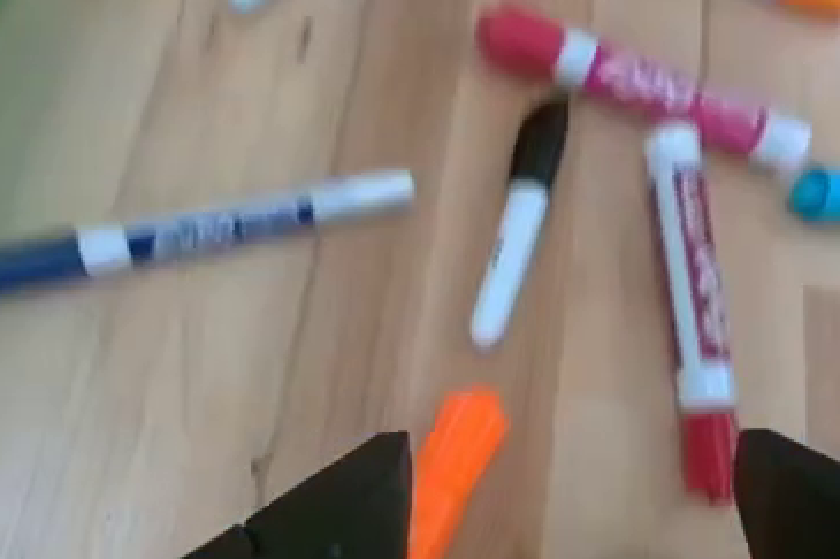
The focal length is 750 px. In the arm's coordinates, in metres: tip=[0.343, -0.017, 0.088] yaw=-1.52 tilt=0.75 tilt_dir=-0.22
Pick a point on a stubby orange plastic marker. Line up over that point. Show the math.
Stubby orange plastic marker: pixel (470, 431)
Spot straight below the gripper: (463, 538)
Error right in the image: about -0.002 m
Error up in the image: about 0.026 m
Image right, in the arm's axes = (cos(yaw), sin(yaw)) = (cos(-1.52), sin(-1.52)) = (0.051, -0.999)
Image up, in the arm's axes = (-sin(yaw), cos(yaw)) = (0.999, 0.051)
Move = error right * image right + error up * image up = -0.002 * (0.051, -0.999) + 0.026 * (0.999, 0.051) = (0.026, 0.003) m
New position = tip + move = (0.343, -0.017) + (0.026, 0.003) = (0.369, -0.014) m
Distance to move = sqrt(0.026^2 + 0.003^2) = 0.026 m
Lined up before moving (within 0.02 m)? 0.026 >= 0.02, so no
